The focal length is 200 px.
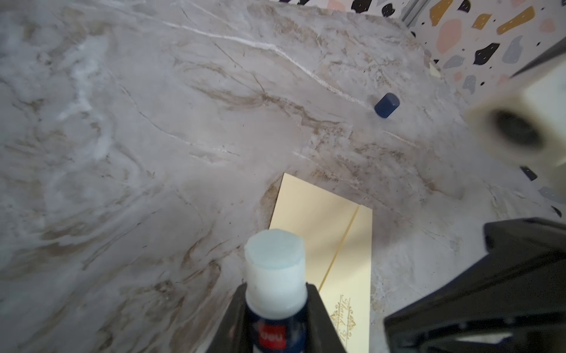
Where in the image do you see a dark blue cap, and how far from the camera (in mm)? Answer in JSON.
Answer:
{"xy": [386, 105], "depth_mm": 294}

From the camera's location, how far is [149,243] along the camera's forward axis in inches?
5.96

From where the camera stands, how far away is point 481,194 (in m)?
0.307

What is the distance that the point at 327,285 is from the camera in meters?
0.178

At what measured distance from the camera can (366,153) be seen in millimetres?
264

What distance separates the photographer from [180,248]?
0.512ft

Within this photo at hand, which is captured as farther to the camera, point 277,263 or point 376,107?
point 376,107

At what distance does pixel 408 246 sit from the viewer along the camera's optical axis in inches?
8.86

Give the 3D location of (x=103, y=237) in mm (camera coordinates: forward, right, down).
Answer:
(144, -128, 35)

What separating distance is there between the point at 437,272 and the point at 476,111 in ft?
0.677

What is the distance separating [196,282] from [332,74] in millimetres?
319

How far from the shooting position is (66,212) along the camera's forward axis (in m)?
0.143

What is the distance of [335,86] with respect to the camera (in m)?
0.303

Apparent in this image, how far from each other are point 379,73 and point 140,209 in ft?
1.355

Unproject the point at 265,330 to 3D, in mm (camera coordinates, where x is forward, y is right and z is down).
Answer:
(71, -5, 49)

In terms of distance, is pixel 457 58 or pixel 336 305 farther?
pixel 457 58

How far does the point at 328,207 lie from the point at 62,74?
0.280 metres

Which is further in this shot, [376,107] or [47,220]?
[376,107]

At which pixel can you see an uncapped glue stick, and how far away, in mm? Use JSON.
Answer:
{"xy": [275, 263], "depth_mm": 68}
